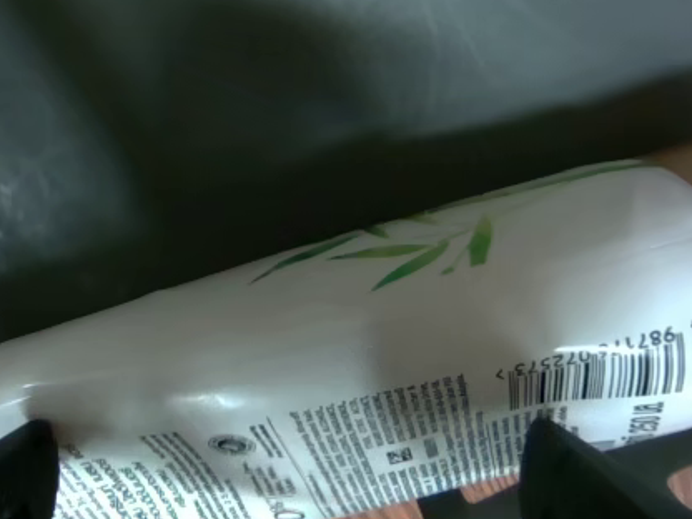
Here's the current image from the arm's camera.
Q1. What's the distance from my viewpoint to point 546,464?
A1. 9 cm, roughly.

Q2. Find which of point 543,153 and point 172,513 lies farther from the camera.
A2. Point 543,153 is the more distant one.

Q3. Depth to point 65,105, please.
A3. It's about 10 cm away.

